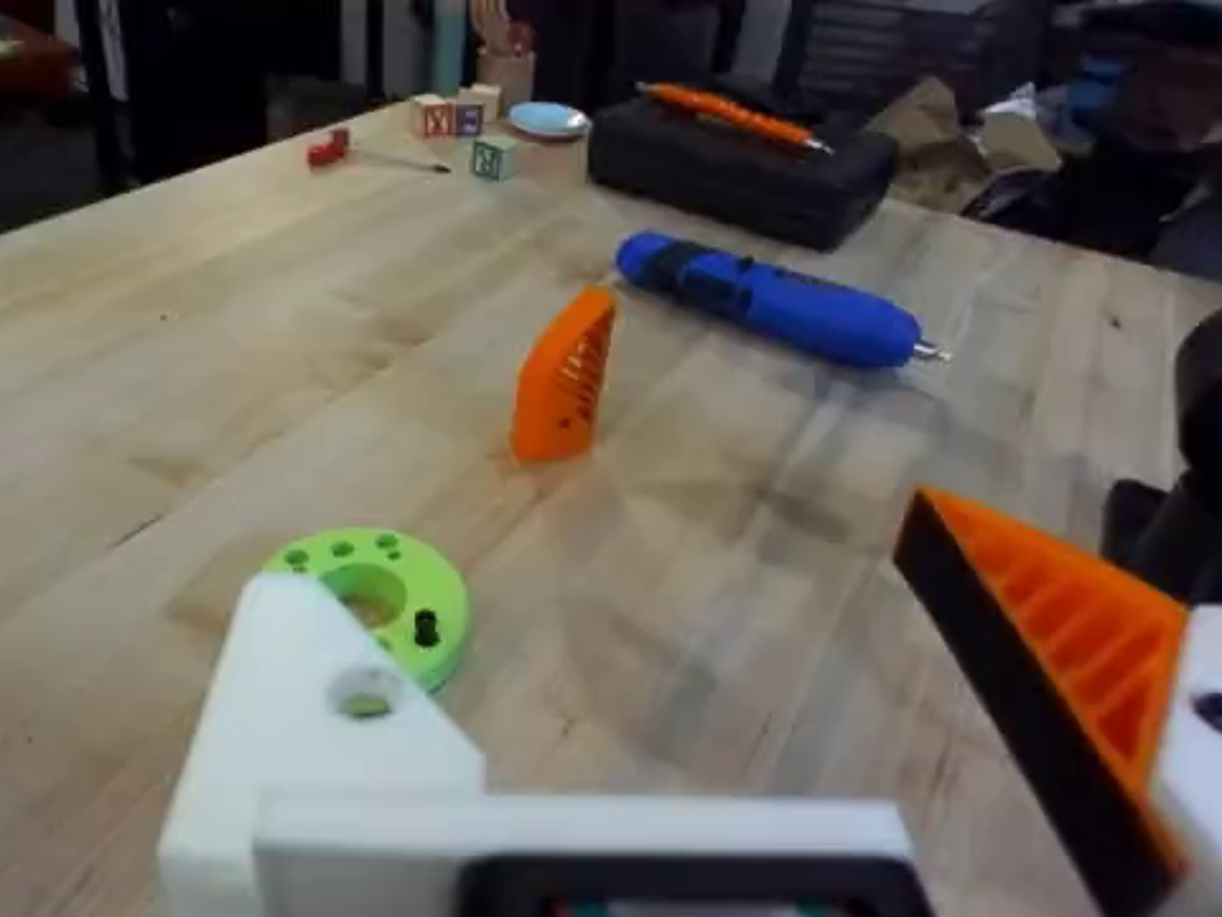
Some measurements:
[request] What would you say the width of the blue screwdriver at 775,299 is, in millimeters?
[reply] 46
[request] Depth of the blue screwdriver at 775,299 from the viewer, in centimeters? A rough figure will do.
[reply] 60
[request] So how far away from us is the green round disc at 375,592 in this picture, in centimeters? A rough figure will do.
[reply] 39
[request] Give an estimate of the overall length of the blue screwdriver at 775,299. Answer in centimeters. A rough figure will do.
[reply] 23
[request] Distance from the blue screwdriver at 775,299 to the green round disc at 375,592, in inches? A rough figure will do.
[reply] 14
